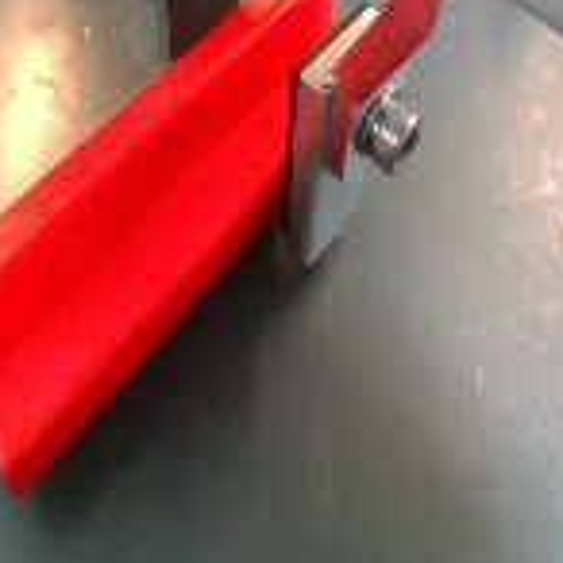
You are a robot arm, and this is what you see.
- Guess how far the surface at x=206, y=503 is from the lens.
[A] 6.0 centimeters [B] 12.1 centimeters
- B
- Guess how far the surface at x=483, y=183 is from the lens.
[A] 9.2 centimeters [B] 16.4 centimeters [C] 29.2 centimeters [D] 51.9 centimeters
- B
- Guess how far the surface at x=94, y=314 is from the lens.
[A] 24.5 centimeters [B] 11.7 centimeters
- B
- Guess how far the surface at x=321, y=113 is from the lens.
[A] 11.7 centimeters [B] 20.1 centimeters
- A
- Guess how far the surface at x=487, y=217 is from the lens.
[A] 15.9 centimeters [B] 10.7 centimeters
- A
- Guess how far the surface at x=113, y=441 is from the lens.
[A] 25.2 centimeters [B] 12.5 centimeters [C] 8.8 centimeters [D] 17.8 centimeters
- B
